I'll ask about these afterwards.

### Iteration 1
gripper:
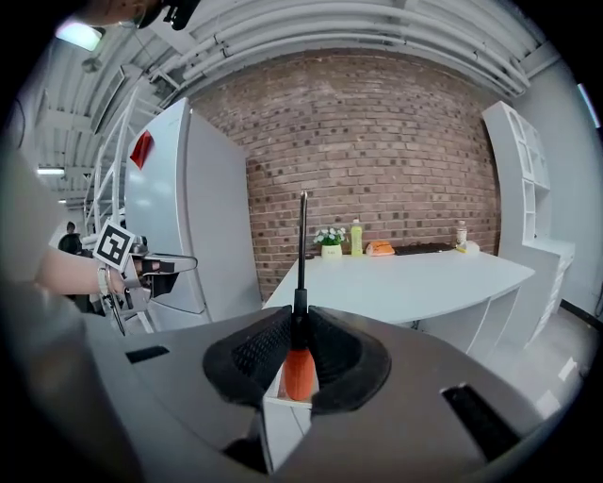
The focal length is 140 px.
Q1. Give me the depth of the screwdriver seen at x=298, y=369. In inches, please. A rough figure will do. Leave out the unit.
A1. 4

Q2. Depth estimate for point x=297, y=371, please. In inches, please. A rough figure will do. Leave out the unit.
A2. 4

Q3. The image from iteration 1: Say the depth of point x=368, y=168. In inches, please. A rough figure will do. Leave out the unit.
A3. 31


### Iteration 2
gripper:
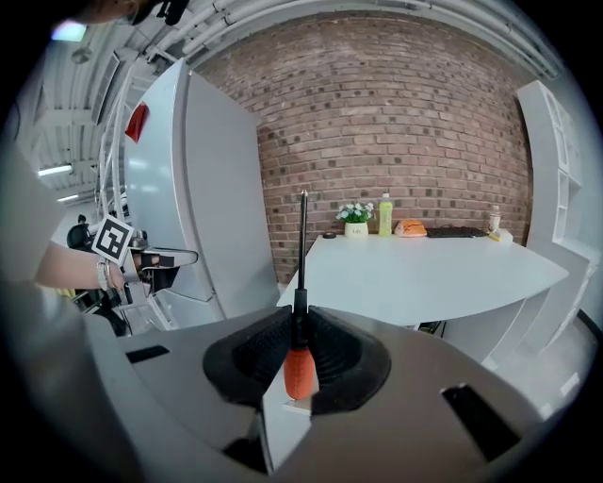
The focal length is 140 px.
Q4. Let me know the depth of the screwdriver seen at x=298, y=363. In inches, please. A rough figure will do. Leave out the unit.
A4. 4

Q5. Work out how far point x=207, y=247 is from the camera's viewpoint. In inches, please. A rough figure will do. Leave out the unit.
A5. 17

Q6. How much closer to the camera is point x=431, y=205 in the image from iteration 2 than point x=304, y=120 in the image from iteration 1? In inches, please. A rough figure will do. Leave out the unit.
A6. 7

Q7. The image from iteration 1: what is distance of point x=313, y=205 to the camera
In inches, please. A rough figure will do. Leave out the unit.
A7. 35

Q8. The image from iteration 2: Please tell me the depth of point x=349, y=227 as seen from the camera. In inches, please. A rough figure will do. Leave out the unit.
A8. 28

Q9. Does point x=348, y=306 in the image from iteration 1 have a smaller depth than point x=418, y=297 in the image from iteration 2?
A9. No.

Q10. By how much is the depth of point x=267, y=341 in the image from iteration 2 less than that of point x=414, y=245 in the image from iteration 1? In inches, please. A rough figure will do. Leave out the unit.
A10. 29

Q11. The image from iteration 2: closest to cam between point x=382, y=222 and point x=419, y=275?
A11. point x=419, y=275

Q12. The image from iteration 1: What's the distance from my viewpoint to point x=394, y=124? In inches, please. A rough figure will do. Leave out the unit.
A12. 28

